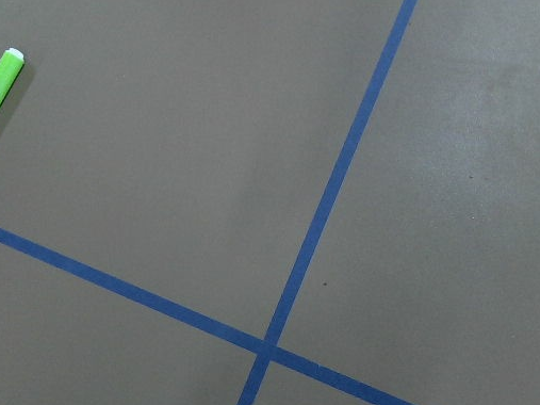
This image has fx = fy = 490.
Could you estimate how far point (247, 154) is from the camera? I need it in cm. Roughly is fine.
38 cm
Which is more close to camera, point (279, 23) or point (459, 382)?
Point (459, 382)
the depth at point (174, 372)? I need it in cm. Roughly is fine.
35 cm
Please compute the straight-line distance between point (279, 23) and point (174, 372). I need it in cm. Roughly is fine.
28 cm
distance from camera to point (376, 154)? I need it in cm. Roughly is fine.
36 cm
